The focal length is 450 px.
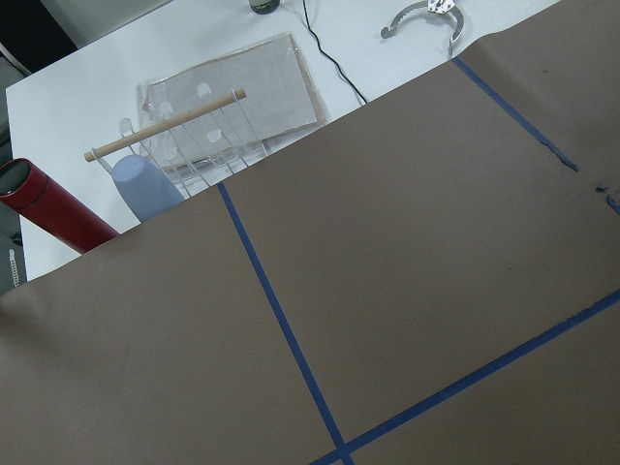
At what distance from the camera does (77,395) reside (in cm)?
55.5

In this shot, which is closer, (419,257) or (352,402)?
(352,402)

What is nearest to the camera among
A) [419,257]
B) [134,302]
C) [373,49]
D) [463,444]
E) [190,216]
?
[463,444]

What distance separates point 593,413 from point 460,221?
0.791 feet

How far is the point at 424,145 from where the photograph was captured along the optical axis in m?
0.618

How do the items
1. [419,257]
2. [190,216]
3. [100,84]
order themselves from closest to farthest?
[419,257]
[190,216]
[100,84]

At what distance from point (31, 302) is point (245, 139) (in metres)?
0.432

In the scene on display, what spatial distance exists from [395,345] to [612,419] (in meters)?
0.213

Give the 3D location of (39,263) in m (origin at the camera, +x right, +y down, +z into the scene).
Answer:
(-0.496, 0.051, 0.822)

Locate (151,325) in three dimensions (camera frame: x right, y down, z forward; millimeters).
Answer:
(-204, 117, 578)

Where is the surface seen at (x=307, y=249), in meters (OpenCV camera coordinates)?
(-0.004, 0.018, 0.582)

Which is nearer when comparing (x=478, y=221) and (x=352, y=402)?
(x=352, y=402)

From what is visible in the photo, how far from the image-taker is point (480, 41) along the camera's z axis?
683mm

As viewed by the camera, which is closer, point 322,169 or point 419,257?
point 419,257

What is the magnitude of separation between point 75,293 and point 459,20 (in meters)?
0.802

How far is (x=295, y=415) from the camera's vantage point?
1.603 ft

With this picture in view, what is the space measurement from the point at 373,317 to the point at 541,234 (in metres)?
0.217

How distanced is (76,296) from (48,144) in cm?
49.4

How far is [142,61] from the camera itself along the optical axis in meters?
1.024

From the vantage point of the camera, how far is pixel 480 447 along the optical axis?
1.436ft

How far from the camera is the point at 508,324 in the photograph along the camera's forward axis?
48.5 centimetres

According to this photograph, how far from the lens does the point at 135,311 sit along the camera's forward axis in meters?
0.594

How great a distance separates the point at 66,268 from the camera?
2.140 feet
